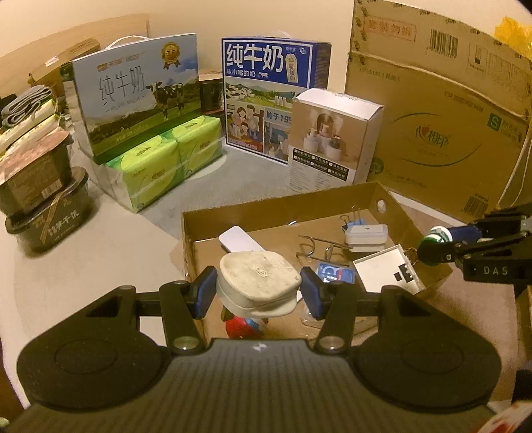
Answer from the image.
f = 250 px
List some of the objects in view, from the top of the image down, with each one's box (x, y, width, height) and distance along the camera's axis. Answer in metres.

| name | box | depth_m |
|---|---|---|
| blue milk carton box | [61, 33, 140, 131] | 0.353 |
| blue milk carton box | [222, 37, 109, 126] | 0.457 |
| shallow cardboard box | [346, 53, 182, 168] | 0.368 |
| black plastic food container | [199, 71, 24, 42] | 0.542 |
| shallow cardboard box | [288, 89, 96, 104] | 0.329 |
| green tissue pack | [87, 116, 136, 97] | 0.385 |
| shallow cardboard box | [182, 183, 269, 158] | 0.399 |
| eyeglasses | [296, 235, 53, 31] | 0.363 |

